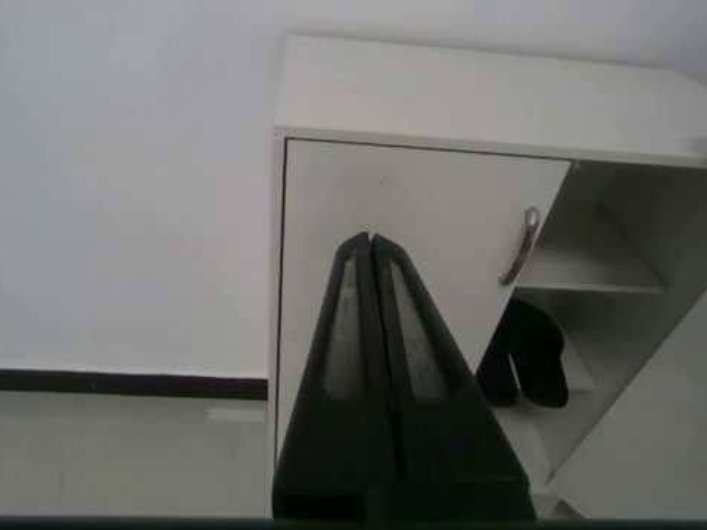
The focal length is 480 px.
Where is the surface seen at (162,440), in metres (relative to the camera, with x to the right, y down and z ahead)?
(-0.350, 0.322, 0.861)

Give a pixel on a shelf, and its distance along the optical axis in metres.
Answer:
(582, 273), 0.578 metres

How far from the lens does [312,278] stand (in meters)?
0.425

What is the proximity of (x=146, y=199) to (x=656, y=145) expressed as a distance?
591mm

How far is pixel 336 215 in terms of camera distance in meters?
0.387

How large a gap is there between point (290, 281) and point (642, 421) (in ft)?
1.604

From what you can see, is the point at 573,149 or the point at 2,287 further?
the point at 2,287

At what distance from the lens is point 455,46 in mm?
569

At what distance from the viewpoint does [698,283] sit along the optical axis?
52.9 centimetres

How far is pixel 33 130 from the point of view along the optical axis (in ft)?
1.929

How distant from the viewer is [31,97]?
0.564 metres

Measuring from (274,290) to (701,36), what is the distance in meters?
0.583

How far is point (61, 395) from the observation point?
89.2 cm

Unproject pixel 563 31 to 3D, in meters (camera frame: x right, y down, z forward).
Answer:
(0.241, -0.270, 0.570)

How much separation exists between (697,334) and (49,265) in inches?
33.83

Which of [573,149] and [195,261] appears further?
[195,261]

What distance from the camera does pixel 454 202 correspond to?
1.293ft

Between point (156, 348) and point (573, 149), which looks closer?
point (573, 149)
